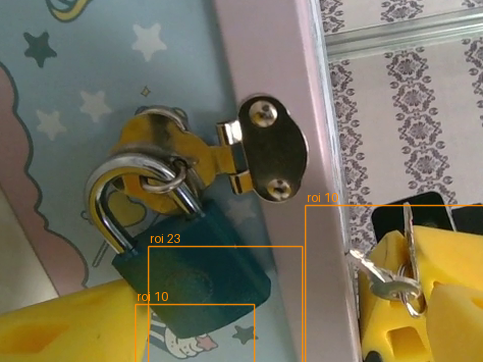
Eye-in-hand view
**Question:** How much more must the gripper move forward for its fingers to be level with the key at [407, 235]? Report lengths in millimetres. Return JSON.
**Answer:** {"value_mm": 32}

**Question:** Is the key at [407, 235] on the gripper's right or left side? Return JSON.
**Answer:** {"value": "right"}

